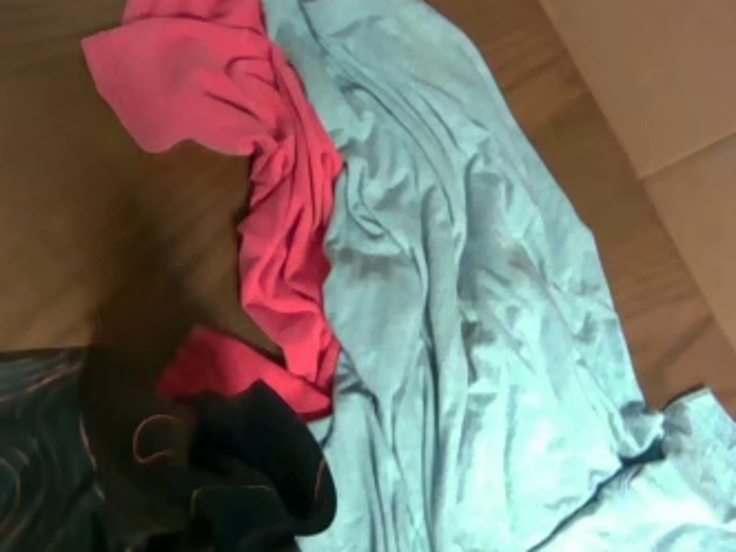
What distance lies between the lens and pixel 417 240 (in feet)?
1.67

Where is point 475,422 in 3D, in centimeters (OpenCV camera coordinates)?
(6.9, 9.7, 49.4)

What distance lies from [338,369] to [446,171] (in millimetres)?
164

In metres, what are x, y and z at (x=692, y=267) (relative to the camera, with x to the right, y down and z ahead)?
(0.250, -0.006, 0.620)

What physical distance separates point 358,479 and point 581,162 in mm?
314

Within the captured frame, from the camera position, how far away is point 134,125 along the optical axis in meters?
0.48

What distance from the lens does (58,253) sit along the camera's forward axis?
44.6cm

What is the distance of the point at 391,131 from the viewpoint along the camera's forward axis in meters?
0.52

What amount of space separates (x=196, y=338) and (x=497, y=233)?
0.23 m

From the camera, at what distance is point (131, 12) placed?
49.4 cm

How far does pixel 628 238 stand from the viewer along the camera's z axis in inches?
23.92

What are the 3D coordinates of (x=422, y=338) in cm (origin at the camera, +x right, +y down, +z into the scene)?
(3.4, 4.2, 49.5)

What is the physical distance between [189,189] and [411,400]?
207 millimetres

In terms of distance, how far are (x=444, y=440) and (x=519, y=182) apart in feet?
0.64

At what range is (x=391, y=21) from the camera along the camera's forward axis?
53.5 centimetres

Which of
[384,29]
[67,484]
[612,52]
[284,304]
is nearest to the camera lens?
[67,484]

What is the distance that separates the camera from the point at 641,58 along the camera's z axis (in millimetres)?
585

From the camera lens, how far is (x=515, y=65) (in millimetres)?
608

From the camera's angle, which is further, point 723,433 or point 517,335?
point 723,433

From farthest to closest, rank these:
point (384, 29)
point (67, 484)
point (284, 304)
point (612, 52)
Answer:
point (612, 52)
point (384, 29)
point (284, 304)
point (67, 484)

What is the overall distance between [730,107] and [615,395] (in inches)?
8.38

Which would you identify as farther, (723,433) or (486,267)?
(723,433)

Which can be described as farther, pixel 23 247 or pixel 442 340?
pixel 442 340
